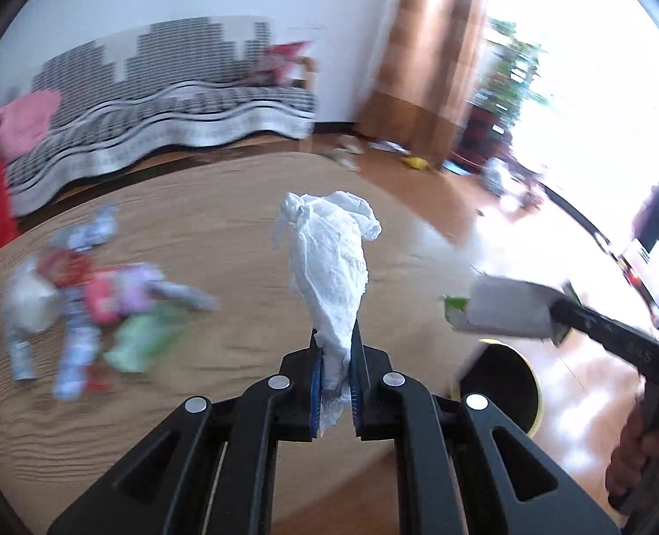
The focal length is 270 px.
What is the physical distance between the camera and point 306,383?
3.07 inches

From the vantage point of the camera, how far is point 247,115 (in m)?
0.918

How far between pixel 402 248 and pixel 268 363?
24.1 centimetres

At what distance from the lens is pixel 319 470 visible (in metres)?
0.164

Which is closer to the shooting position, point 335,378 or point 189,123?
point 335,378

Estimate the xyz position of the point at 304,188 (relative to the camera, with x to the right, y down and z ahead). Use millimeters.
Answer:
(-43, -136, 449)

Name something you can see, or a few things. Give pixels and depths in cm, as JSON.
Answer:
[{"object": "crumpled white tissue", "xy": [331, 260], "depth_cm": 10.5}, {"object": "round wooden table", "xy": [226, 225], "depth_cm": 35.2}, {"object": "striped sofa", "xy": [157, 107], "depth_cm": 73.6}, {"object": "bin", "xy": [505, 384], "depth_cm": 50.9}]

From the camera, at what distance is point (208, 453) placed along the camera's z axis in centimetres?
5.5

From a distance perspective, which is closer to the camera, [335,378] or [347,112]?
[335,378]

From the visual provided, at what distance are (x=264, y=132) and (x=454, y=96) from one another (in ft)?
4.596

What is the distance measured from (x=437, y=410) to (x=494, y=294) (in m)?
0.153

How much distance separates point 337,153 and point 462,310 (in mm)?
1619

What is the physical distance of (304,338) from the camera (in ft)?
0.821

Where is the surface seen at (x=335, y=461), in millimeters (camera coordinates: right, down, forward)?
(5, 153, 171)

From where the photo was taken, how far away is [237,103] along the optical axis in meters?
0.876

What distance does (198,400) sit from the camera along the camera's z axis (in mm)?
66

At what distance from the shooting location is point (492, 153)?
204.1cm

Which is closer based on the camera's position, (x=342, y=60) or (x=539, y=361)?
(x=539, y=361)
